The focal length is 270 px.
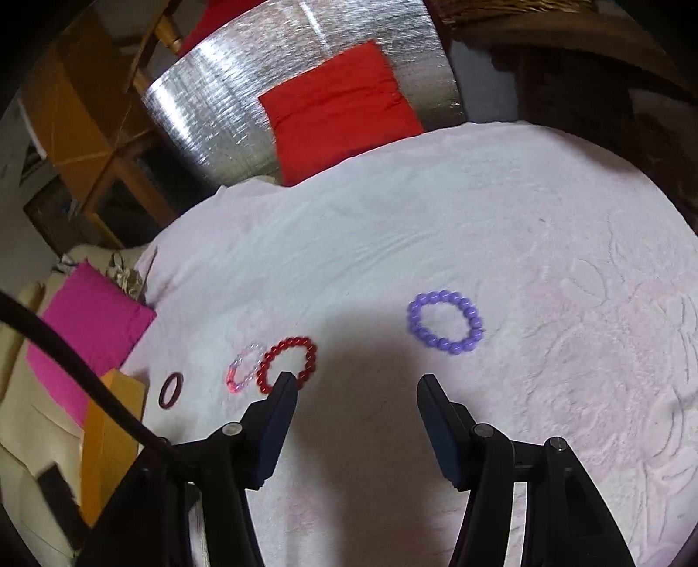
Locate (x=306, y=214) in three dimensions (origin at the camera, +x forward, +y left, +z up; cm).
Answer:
(41.5, 7.7, 15.2)

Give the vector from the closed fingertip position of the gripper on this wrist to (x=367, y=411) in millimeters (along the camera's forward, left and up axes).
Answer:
(52, -9, -38)

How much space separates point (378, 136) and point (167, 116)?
2.655ft

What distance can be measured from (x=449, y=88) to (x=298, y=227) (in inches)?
28.82

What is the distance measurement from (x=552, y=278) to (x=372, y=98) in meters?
0.650

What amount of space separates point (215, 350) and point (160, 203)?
0.803 m

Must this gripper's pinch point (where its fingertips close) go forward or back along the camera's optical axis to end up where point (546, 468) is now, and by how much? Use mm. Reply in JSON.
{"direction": "back", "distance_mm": 76}

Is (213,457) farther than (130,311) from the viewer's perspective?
No

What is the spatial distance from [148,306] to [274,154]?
66.4 cm

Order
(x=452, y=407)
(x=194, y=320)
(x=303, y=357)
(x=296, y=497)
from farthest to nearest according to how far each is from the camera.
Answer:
(x=194, y=320) → (x=303, y=357) → (x=296, y=497) → (x=452, y=407)

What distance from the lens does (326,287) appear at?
0.904 ft

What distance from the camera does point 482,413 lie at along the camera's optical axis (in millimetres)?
149

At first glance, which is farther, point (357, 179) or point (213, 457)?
point (357, 179)

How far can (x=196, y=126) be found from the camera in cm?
68.7

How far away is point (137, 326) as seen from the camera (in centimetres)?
48.2

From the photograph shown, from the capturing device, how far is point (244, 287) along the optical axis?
0.354m

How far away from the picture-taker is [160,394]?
30.5cm

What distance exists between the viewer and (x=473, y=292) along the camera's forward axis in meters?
0.204

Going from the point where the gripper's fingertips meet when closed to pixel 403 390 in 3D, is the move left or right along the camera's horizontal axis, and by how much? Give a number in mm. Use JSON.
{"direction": "right", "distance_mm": 34}

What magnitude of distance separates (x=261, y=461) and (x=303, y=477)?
0.410 feet

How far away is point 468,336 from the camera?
18.5 centimetres

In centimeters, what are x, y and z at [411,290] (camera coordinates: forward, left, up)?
(22.9, -5.0, 1.5)

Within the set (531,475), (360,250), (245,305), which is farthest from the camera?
(245,305)

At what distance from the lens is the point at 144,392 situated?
31.3 centimetres

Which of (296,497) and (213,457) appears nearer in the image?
(213,457)

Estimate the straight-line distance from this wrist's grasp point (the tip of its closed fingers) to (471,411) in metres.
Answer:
0.084

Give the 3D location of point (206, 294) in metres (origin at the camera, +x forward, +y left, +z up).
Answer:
(0.413, 0.253, 0.022)
